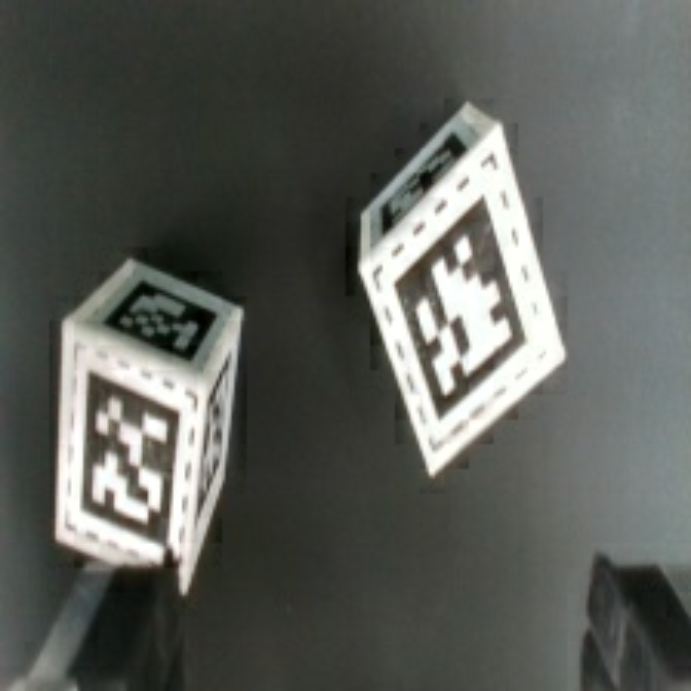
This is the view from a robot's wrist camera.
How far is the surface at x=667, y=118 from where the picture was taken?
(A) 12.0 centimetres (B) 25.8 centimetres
(A) 12.0 centimetres

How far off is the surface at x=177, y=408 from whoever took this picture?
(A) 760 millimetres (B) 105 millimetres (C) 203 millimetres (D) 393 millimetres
(B) 105 millimetres

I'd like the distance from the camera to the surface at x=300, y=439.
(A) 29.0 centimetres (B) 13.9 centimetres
(B) 13.9 centimetres

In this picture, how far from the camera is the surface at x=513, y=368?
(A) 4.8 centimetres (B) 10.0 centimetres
(B) 10.0 centimetres

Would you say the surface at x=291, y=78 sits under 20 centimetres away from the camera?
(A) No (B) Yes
(B) Yes

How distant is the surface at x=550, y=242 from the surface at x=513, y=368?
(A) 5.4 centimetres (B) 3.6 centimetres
(B) 3.6 centimetres

